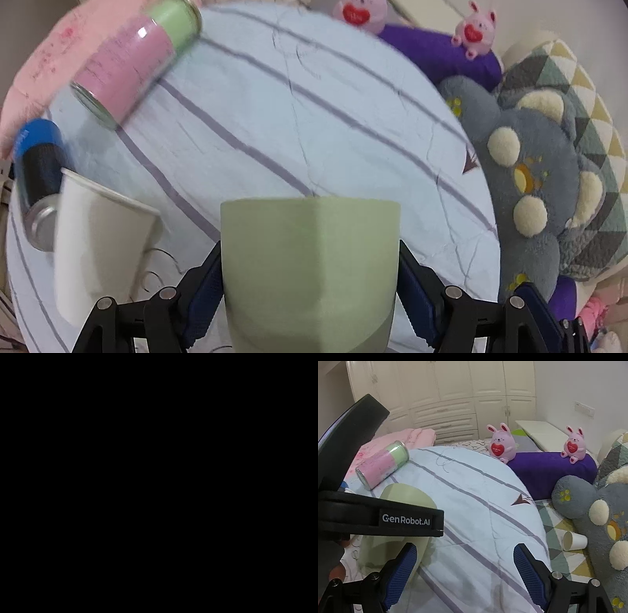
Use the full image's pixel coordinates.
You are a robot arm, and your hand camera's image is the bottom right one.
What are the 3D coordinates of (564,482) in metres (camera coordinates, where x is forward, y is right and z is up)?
(0.539, 0.375, 0.027)

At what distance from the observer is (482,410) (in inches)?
67.73

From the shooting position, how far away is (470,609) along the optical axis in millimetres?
109

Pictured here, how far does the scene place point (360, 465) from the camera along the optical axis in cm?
27.2

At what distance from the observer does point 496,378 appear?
1.465m

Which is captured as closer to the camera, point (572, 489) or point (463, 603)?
point (463, 603)

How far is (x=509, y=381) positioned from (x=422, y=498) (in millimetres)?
1930

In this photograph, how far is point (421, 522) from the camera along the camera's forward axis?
9.5 cm

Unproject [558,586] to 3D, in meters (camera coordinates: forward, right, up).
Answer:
(0.058, 0.046, -0.050)

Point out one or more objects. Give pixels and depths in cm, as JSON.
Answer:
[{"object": "small paper cup", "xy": [574, 540], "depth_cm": 42.0}]

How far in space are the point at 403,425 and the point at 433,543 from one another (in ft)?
6.591

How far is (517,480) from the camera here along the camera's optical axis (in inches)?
10.70

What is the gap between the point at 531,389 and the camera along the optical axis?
152.4 centimetres

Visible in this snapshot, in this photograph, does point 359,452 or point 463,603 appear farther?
point 359,452

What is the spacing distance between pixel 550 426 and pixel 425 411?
1.444 metres

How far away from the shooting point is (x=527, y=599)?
11.3cm

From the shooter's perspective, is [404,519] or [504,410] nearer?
[404,519]

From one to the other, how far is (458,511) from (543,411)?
5.890ft
